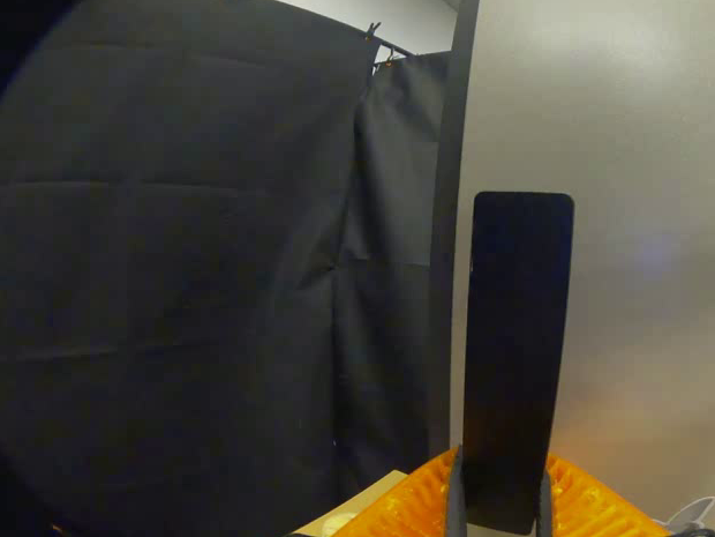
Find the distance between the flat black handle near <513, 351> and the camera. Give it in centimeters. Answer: roughly 11 centimeters
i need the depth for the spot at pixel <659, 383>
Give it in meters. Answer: roughly 0.10 meters
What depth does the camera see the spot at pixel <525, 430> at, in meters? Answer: roughly 0.10 meters
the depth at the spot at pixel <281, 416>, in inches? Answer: roughly 38 inches
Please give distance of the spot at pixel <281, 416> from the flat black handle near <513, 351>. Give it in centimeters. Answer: roughly 99 centimeters
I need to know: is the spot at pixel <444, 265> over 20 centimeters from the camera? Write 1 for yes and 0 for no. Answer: 0
